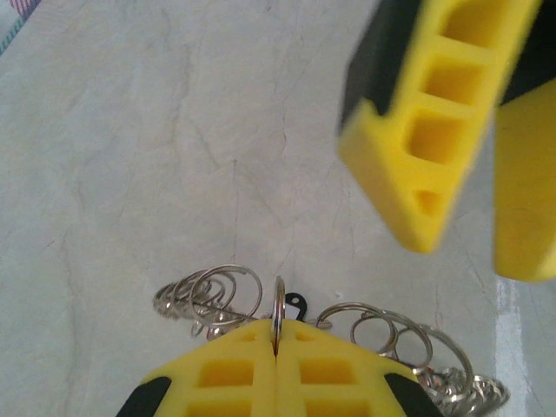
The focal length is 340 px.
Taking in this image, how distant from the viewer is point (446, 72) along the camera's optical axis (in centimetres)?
7.1

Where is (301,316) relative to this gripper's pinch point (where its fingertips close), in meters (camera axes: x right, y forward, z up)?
(0.020, 0.164, -0.045)

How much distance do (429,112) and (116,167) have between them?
0.35 metres

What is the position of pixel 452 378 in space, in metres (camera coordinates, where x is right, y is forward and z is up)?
(0.116, 0.219, -0.109)

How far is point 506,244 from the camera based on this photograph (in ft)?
0.30

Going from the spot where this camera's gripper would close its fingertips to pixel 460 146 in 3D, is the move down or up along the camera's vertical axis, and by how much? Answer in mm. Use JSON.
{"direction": "up", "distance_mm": 49}

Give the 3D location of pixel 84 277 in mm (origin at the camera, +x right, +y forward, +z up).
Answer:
(-173, 311, -62)

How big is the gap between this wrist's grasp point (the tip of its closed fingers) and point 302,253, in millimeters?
188

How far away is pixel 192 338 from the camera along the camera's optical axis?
0.27 metres

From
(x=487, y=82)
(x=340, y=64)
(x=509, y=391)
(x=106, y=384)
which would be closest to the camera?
(x=487, y=82)

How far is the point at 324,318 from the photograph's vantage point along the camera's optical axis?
0.25 m

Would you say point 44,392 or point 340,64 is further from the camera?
point 340,64

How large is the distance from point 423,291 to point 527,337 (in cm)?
6.8

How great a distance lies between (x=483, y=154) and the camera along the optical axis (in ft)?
0.93

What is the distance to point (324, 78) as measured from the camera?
0.36 m

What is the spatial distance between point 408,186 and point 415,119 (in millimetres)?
15

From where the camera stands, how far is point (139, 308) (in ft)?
0.94

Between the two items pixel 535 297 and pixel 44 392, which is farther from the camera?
pixel 44 392

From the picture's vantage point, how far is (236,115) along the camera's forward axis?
1.178 feet

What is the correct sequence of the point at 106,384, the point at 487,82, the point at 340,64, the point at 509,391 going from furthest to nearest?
the point at 340,64, the point at 106,384, the point at 509,391, the point at 487,82

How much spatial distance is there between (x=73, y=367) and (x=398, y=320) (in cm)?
26.1

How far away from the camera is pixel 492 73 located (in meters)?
0.07

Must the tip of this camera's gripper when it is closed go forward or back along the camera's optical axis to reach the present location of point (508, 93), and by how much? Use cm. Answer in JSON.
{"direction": "forward", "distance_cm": 1.7}

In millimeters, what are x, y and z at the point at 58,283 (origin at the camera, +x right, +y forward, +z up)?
(-199, 314, -69)

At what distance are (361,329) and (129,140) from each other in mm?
305

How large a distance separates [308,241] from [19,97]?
443mm
